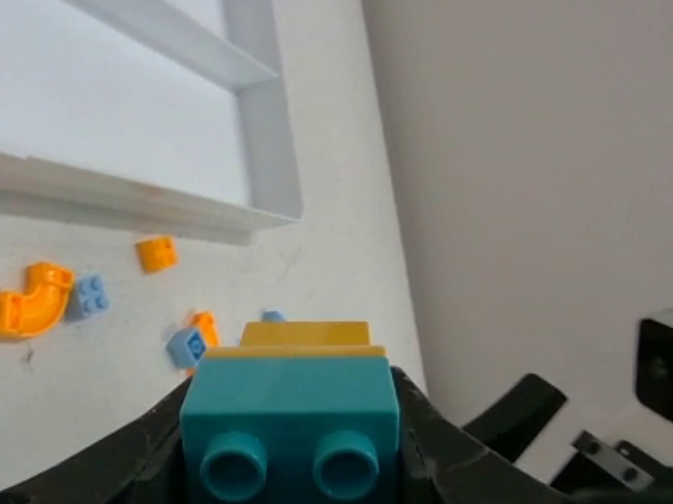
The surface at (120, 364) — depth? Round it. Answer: about 0.30 m
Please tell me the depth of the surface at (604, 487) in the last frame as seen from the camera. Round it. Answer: about 0.26 m
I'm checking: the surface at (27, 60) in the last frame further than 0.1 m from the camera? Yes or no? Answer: yes
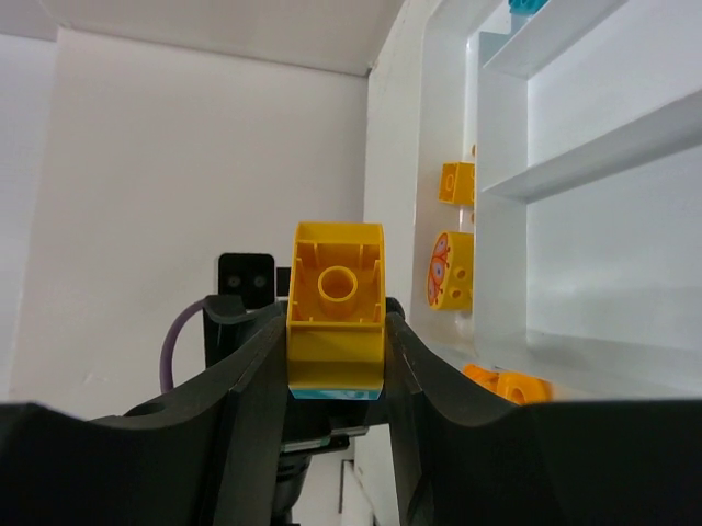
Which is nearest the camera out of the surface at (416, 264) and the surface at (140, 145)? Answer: the surface at (416, 264)
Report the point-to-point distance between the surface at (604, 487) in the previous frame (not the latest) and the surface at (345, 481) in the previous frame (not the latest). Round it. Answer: about 0.20 m
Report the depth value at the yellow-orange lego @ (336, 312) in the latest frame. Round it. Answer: about 0.15 m
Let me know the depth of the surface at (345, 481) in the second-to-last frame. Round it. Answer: about 0.09 m
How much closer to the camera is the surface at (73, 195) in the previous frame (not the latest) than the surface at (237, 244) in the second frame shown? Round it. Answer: 0.50 m
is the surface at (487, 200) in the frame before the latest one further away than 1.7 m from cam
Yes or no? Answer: no
